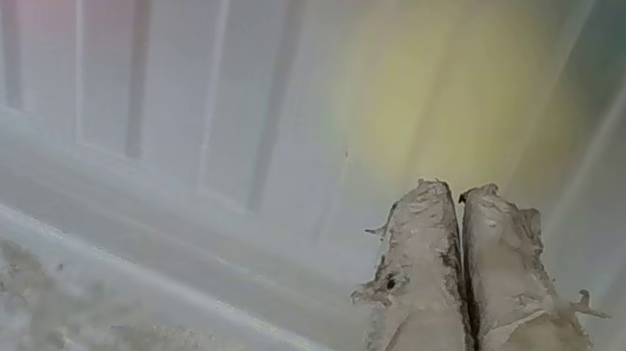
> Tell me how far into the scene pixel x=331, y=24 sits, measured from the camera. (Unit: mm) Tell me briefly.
211 mm, roughly.
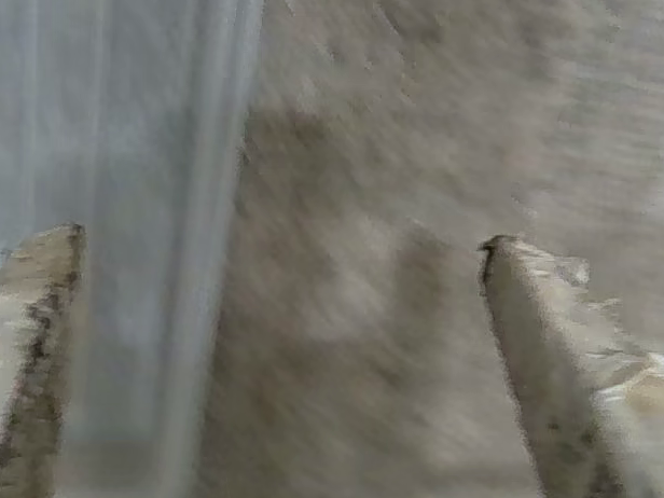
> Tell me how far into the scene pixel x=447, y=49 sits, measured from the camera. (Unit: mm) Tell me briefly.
163 mm, roughly.
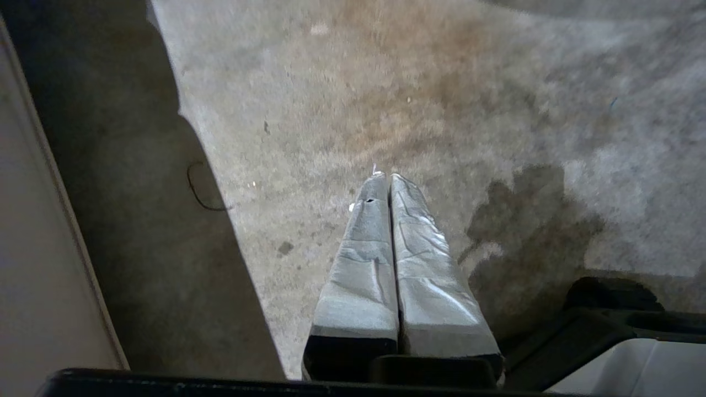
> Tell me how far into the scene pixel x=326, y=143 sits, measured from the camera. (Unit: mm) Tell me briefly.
547 mm, roughly.
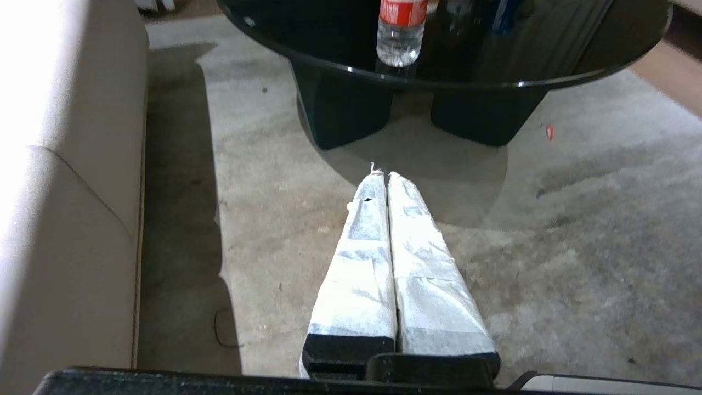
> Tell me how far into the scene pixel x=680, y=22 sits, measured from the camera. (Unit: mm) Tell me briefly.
1466 mm, roughly.
